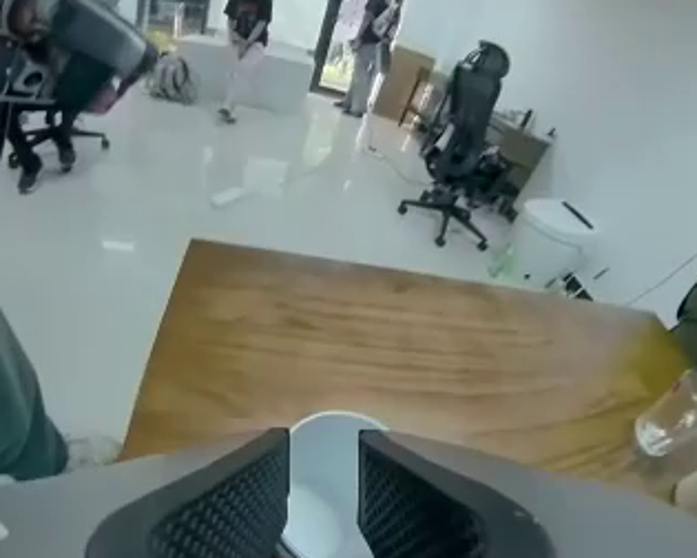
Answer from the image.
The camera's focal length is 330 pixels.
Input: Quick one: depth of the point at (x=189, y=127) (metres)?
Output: 2.327
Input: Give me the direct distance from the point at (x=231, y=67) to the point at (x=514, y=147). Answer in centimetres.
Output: 267.2
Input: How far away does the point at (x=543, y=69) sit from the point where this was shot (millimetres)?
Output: 2471
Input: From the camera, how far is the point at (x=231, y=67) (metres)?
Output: 2.731
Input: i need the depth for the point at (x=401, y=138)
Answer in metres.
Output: 3.692
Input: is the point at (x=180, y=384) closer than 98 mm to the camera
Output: No
